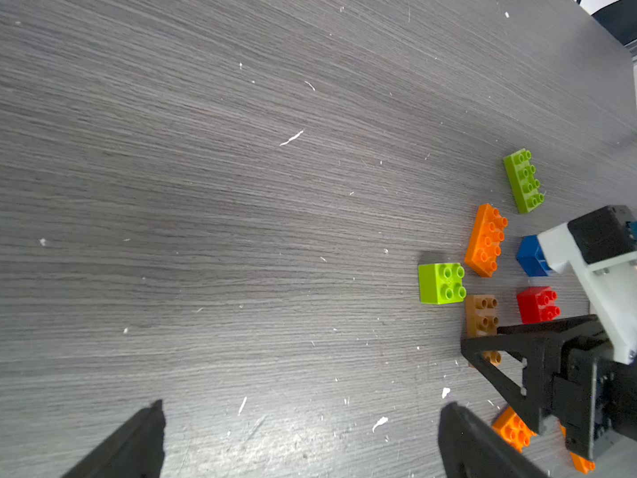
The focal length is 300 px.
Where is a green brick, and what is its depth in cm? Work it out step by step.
Location: (442, 290)
Endpoints: (419, 285), (462, 282)
Apparent size = √((462 - 419)² + (285 - 282)²) = 43 px
Physical size ≈ 3.7 cm
Depth = focal length · physical size / apparent size = 300 · 3.7 / 43 = 25.8 cm
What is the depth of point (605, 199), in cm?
45.2
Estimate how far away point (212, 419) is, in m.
0.180
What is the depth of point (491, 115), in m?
0.339
